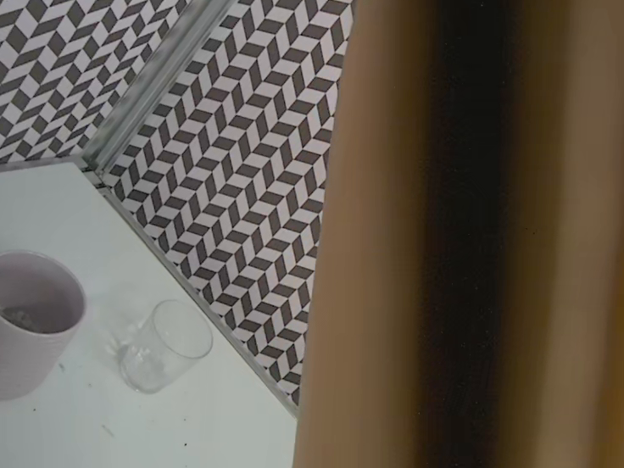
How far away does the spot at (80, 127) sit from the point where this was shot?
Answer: Roughly 31.5in from the viewpoint.
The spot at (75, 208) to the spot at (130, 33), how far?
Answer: Best guess: 8.7in.
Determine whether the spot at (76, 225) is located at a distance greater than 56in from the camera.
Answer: no
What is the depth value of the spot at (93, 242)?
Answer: Maybe 29.7in.
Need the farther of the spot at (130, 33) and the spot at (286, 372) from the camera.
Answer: The spot at (286, 372) is further away.
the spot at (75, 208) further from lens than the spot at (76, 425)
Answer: yes
